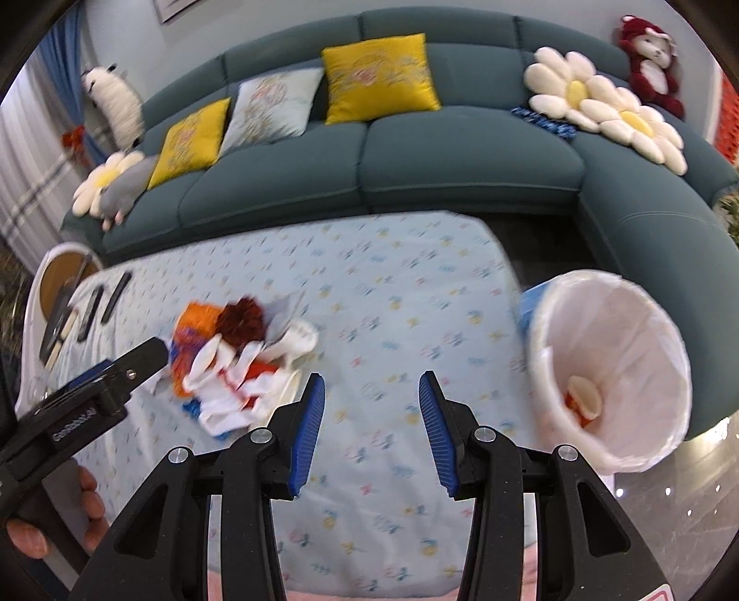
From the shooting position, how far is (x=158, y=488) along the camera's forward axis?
0.165 ft

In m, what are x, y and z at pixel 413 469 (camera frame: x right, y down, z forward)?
(0.039, 0.147, 0.235)

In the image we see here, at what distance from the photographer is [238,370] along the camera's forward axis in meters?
0.27

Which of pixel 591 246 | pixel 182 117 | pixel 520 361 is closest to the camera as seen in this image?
pixel 520 361

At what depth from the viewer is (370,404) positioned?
28.1cm

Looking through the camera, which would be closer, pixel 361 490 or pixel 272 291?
pixel 361 490

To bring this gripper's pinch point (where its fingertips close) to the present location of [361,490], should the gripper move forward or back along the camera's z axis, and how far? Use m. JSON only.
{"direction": "forward", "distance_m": 0.101}

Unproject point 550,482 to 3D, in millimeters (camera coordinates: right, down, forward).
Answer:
(53, 50, 61)

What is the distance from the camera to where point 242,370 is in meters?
0.27

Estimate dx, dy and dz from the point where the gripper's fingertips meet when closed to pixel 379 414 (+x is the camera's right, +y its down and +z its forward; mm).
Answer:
(7, 67, 144)

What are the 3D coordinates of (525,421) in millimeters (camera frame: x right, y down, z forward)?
(152, 110, 239)

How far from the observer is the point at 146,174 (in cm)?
96.7

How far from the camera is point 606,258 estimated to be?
0.55 meters

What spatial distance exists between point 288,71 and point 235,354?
1.28m

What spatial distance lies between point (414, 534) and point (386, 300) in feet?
0.87

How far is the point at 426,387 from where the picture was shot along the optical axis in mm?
111

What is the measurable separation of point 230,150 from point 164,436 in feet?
3.63

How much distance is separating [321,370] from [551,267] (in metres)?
0.93

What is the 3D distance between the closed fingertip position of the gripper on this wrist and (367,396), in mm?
166

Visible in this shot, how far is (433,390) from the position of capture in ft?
0.34

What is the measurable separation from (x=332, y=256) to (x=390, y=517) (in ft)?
1.14

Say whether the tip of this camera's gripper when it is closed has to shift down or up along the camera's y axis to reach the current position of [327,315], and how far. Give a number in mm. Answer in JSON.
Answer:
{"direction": "up", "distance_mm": 31}

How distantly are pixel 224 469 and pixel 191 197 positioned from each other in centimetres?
110.9

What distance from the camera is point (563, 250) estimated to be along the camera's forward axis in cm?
90.3

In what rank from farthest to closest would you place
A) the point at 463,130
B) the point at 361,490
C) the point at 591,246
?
the point at 463,130 > the point at 591,246 > the point at 361,490

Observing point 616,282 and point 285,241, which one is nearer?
point 616,282
